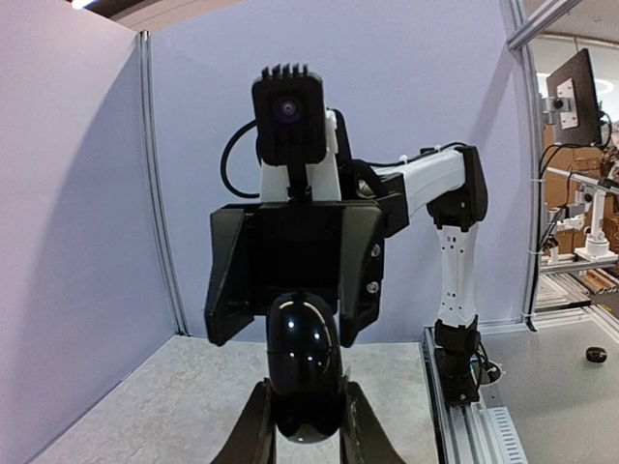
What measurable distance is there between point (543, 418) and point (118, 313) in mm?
958

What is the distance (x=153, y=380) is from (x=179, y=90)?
2.538 ft

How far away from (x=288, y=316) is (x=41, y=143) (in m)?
0.719

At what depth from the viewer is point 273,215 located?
186 mm

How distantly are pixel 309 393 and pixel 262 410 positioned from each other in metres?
0.013

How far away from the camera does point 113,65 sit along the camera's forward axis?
70.8 centimetres

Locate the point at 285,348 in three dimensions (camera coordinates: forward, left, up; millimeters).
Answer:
(82, 5, -32)

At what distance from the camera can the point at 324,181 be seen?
0.247 meters

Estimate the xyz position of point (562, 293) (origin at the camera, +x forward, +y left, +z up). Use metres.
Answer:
(0.840, -0.837, -0.218)

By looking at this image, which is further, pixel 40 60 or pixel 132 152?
pixel 132 152

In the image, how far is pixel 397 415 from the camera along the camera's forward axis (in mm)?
521

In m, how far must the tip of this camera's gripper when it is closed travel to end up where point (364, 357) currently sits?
0.699

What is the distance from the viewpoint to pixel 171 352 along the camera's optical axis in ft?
2.646

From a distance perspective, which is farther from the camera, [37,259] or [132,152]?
[132,152]

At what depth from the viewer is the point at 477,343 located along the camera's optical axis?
0.545m

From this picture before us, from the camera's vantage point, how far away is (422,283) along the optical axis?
2.615 feet

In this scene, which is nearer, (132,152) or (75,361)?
(75,361)

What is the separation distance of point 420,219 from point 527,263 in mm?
320

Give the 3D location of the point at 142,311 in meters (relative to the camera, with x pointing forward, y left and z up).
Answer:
(0.814, 0.454, -0.234)

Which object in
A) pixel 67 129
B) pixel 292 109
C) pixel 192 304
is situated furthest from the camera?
pixel 192 304

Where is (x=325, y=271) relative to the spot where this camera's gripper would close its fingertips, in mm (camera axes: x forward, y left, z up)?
(101, -11, 27)

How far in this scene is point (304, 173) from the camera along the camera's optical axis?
239mm

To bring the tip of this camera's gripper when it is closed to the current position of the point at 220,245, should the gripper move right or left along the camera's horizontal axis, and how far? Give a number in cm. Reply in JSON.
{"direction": "left", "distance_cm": 4.2}

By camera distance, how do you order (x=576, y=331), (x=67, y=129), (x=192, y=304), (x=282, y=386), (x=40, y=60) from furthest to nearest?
(x=192, y=304), (x=576, y=331), (x=67, y=129), (x=40, y=60), (x=282, y=386)

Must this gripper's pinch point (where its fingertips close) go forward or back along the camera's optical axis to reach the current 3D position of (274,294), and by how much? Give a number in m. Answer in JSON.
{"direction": "forward", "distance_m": 0.102}

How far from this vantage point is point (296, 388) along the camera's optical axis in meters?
0.078

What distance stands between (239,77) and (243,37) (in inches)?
4.56
